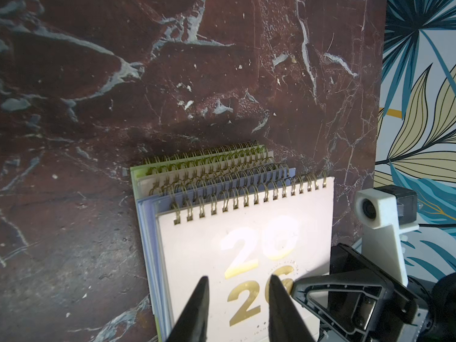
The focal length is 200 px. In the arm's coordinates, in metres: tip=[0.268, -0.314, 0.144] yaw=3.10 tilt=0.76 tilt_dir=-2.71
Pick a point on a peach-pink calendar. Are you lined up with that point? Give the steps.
Peach-pink calendar: at (244, 239)
Spot straight below the gripper: (183, 237)
Gap right in the image: about 0.049 m
Gap up in the image: about -0.014 m
Image right, in the arm's axes = (cos(yaw), sin(yaw)) = (cos(3.10), sin(3.10)) = (-0.999, 0.042)
Image up, in the arm's axes = (-sin(yaw), cos(yaw)) = (-0.042, -0.999)
Move = gap right * image right + gap up * image up = 0.049 * (-0.999, 0.042) + (-0.014) * (-0.042, -0.999) = (-0.048, 0.016) m
New position = tip + move = (0.268, -0.314) + (-0.048, 0.016) = (0.220, -0.298) m
Length of the move = sqrt((-0.048)^2 + 0.016^2) = 0.051 m
Lined up (within 0.02 m)? 0.051 >= 0.02, so no
